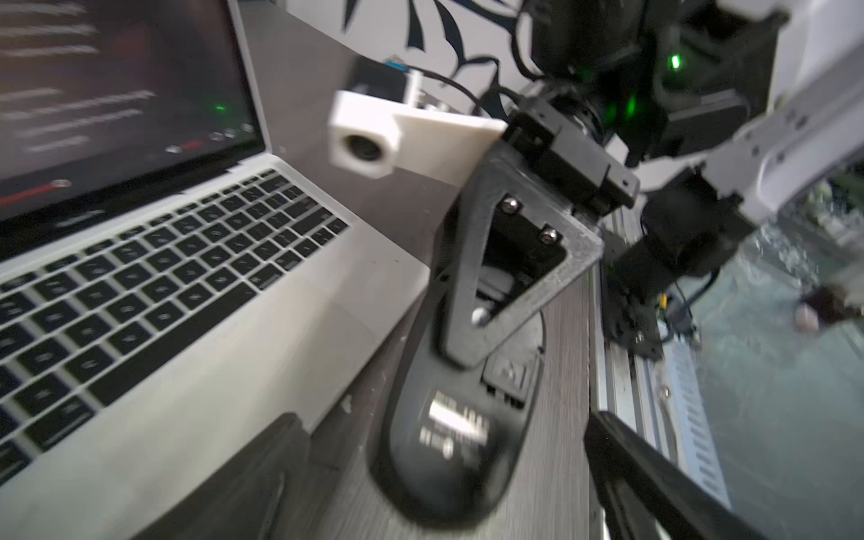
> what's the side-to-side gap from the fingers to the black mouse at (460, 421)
0.7 centimetres to the right
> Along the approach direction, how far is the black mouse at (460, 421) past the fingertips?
about 0.5 centimetres
